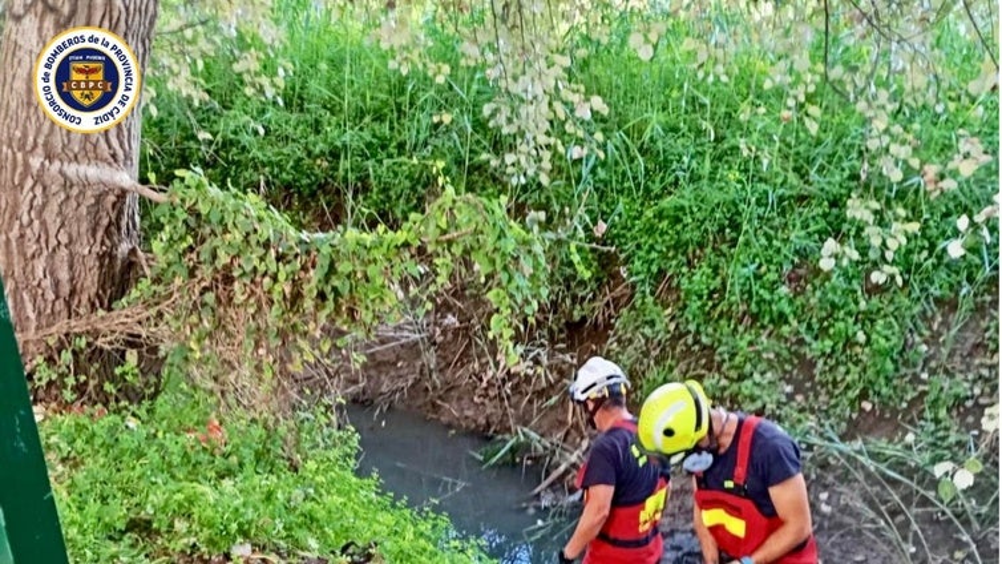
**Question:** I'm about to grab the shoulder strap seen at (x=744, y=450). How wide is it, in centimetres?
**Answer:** Around 4 centimetres.

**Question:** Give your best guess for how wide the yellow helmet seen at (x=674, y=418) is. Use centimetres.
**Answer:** Around 23 centimetres.

